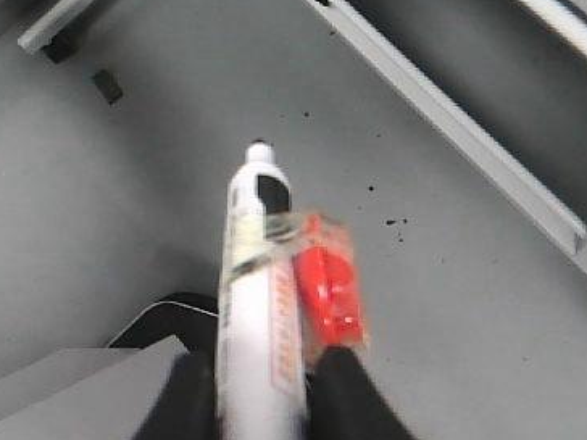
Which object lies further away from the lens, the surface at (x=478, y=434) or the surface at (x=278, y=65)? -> The surface at (x=278, y=65)
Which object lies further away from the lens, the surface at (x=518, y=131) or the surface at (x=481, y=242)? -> The surface at (x=481, y=242)
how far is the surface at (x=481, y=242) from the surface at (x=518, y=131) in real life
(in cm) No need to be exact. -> 50cm
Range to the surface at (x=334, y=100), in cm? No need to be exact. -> 114cm
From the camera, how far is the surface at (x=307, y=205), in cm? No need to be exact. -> 111cm
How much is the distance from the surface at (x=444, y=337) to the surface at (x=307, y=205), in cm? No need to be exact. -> 26cm
